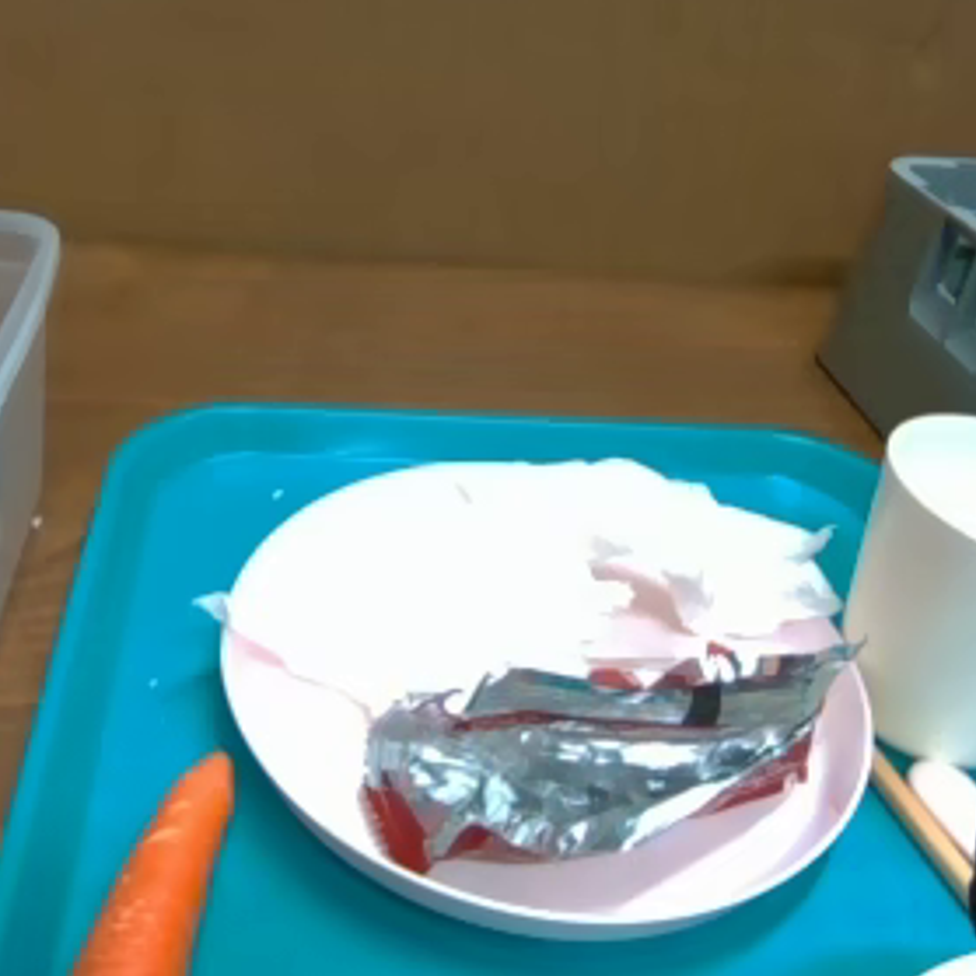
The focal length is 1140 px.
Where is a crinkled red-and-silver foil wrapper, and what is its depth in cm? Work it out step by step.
Position in the image: (550, 764)
Endpoints: (370, 781), (809, 740)
Span in pixels = sqrt((809 - 370)**2 + (781 - 740)**2) = 441 px
Actual span ~ 11.1 cm
Distance from the camera = focal length * actual span / span in pixels = 1140 * 11.1 / 441 = 28.7 cm
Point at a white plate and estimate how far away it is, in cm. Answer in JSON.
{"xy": [659, 886], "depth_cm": 27.7}
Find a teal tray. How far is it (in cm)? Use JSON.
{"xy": [323, 956], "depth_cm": 25.8}
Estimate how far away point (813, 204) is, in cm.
63.0
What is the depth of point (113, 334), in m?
0.513
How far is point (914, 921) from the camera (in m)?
0.285
